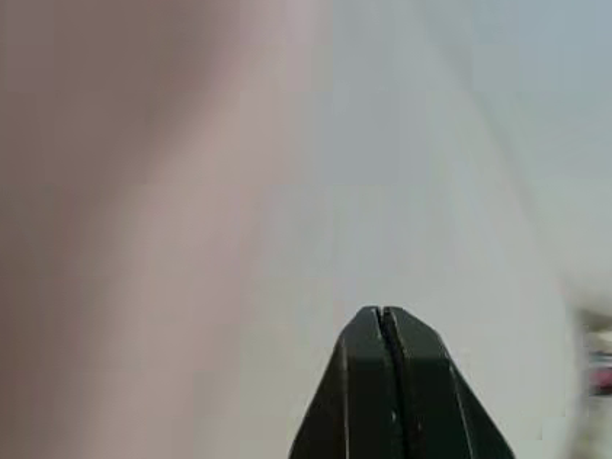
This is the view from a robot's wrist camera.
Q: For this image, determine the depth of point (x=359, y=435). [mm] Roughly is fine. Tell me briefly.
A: About 71 mm from the camera.
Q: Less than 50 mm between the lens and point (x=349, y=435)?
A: No
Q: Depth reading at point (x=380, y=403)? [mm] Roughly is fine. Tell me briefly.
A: About 74 mm.
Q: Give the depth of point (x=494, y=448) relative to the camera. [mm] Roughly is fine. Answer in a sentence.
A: I'd estimate 70 mm.
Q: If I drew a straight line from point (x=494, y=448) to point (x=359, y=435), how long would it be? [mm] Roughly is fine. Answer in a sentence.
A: I get 17 mm.
